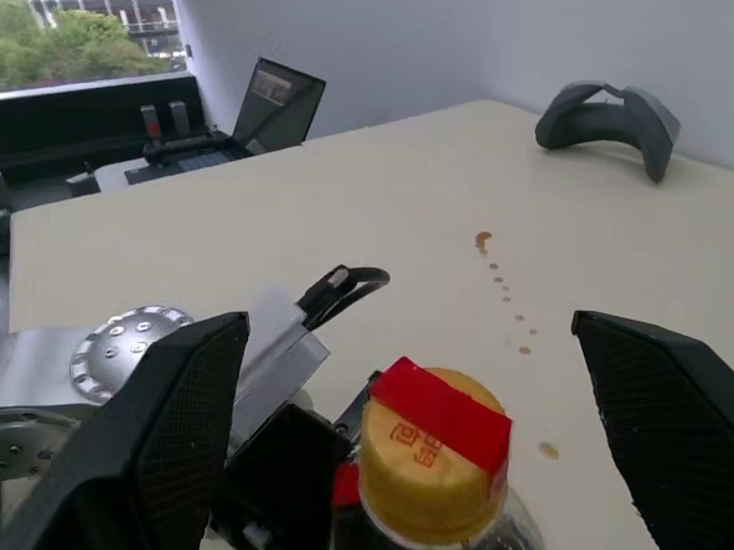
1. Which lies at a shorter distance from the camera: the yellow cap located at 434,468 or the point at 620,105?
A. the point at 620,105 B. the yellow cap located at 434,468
B
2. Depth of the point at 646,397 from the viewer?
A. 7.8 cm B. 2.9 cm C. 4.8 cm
A
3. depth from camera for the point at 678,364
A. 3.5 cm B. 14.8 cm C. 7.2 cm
C
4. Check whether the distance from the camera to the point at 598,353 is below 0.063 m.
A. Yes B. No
B
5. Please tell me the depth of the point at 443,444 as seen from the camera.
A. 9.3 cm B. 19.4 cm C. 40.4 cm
A
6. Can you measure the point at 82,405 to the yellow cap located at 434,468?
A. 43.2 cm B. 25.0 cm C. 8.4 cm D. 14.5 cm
D
